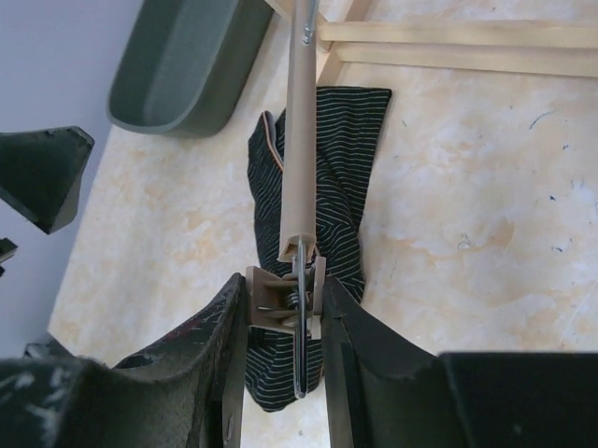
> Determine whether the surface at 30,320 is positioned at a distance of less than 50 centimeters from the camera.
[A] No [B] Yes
A
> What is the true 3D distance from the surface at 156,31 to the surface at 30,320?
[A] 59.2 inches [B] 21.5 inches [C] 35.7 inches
B
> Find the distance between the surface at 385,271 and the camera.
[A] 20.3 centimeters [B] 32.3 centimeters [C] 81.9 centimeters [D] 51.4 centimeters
B
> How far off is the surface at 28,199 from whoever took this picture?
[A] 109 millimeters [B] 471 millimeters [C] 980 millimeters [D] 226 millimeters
D
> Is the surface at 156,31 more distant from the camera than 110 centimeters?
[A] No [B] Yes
A
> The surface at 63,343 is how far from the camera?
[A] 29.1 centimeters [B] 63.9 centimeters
B
